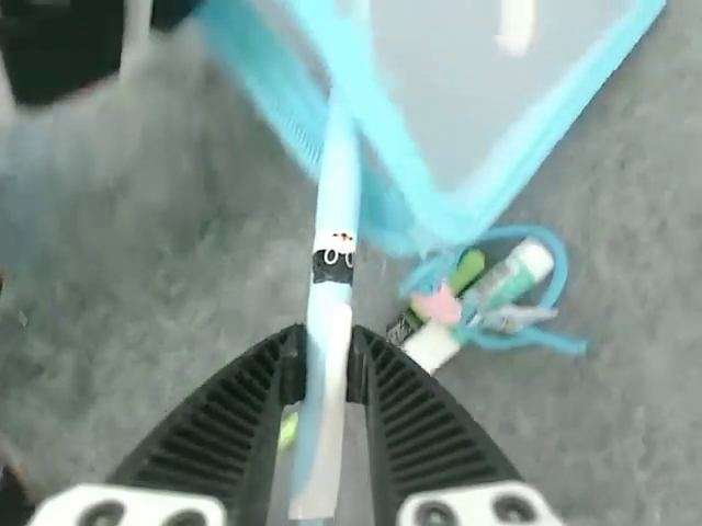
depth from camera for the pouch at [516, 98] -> About 9.5 inches.
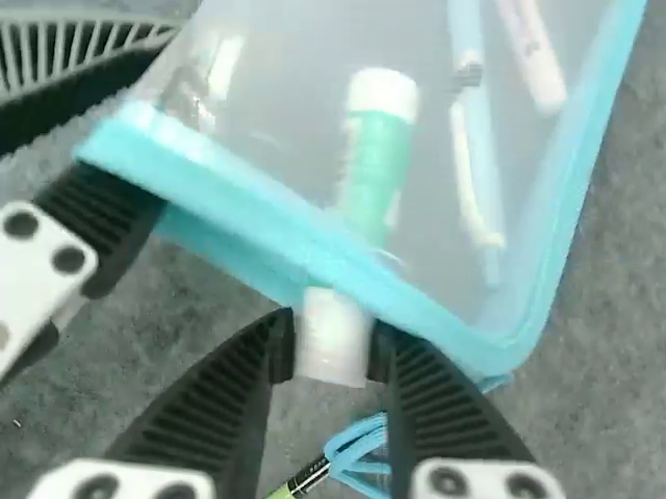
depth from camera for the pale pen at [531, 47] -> About 8.5 inches.
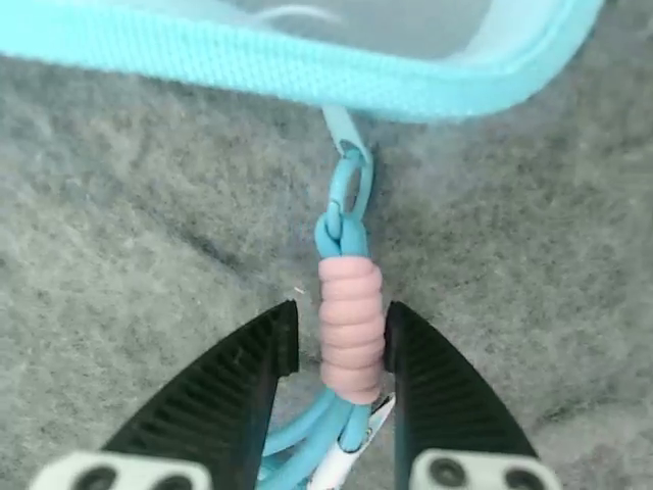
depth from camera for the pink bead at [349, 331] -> About 4.6 inches.
